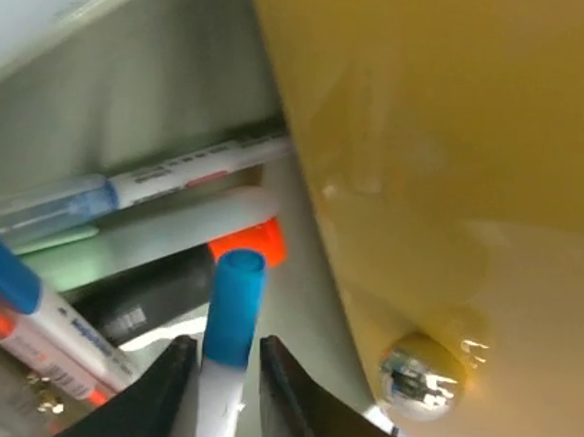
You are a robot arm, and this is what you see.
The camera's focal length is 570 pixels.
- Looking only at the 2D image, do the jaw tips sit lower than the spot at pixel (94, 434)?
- No.
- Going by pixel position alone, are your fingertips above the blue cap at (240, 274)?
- No.
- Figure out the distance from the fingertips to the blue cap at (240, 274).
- 1.2 in.
